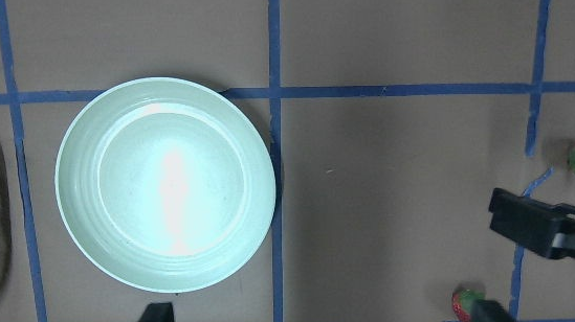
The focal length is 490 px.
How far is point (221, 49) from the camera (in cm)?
43.6
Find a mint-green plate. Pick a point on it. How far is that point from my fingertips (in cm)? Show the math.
Where the fingertips would meet: at (321, 313), depth ≈ 15.9 cm
Mint-green plate: at (164, 176), depth ≈ 45.6 cm
Ahead = object depth − fingertip depth = 45.6 − 15.9 = 29.7 cm
Right of the fingertips ≈ -12.4 cm
Down from the fingertips ≈ -5.6 cm
Straight-line distance = √(ahead² + right² + down²) = √(29.7² + (-12.4)² + (-5.6)²) = 32.7 cm
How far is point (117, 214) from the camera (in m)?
0.462
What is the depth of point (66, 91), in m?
0.442
